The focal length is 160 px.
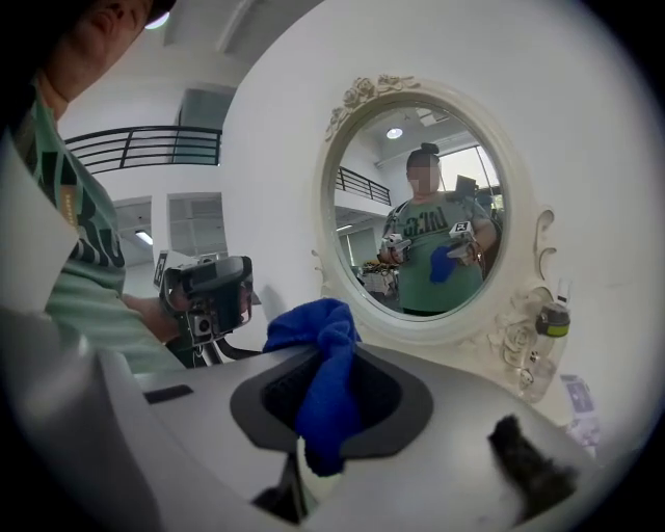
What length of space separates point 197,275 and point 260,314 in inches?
27.25

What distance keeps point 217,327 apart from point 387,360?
0.658 ft

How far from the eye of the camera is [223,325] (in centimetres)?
17.0

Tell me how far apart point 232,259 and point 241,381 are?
0.137 metres

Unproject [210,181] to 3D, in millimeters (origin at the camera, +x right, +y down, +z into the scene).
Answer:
(-1824, -1240, 1764)

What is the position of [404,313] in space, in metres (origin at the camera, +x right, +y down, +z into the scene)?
(0.178, 0.121, 0.378)

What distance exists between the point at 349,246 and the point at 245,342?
0.646m

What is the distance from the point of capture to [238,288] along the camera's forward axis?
167mm

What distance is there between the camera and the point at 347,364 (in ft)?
0.290

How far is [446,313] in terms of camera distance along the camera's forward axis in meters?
0.304

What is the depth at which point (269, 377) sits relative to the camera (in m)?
0.060

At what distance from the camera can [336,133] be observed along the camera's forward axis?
1.245ft

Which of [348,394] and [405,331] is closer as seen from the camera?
[348,394]

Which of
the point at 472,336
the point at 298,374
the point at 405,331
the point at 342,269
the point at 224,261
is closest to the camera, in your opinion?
the point at 298,374

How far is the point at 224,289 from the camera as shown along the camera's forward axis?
15.8 cm

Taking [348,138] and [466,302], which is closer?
[466,302]

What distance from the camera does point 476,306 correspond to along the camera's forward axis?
0.804ft

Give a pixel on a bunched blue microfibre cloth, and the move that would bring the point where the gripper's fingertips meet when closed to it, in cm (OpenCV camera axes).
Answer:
(334, 382), offset (0.6, 1.6, -2.6)

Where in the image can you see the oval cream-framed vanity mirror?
[416, 207]
